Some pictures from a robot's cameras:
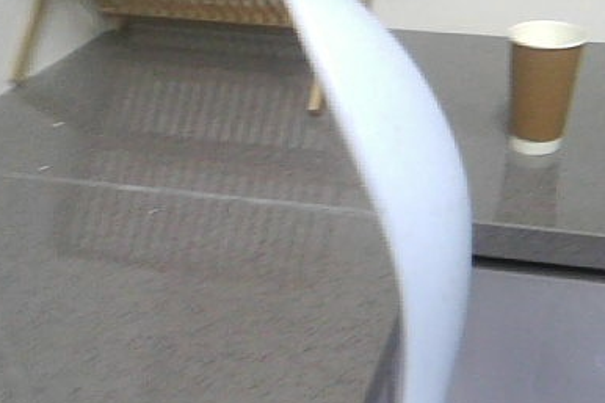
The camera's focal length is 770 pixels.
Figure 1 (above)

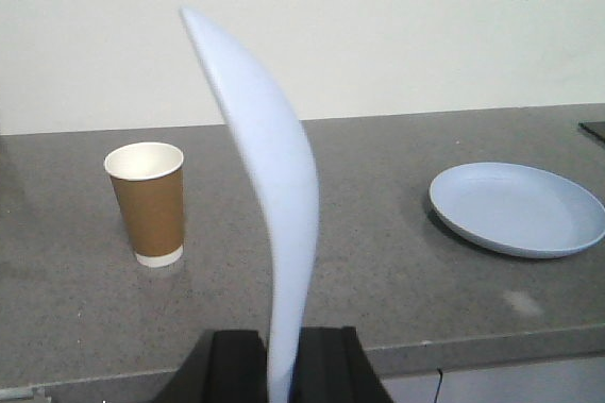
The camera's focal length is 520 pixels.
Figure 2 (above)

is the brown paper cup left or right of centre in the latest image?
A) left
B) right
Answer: A
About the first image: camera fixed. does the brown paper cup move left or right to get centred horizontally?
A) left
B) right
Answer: A
